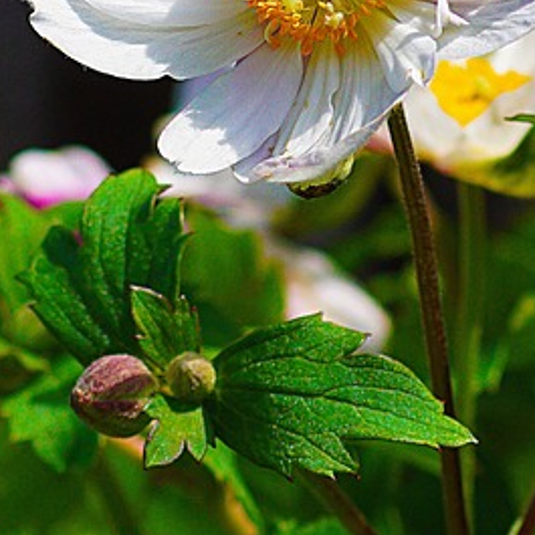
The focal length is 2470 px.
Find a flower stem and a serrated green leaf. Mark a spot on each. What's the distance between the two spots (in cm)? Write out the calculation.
Flower stem: at (437, 356), depth ≈ 28.6 cm
Serrated green leaf: at (319, 398), depth ≈ 27.6 cm
Offset in the image plane ≈ 1.4 cm
Depth offset = 28.6 − 27.6 = 1.0 cm
Total distance = √(offset in the image plane² + depth offset²) = √(1.4² + 1.0²) = 1.7 cm
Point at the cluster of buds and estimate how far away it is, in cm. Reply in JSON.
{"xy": [136, 388], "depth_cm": 27.9}
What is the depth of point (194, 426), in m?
0.280
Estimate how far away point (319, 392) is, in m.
0.277
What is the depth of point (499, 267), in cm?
38.3
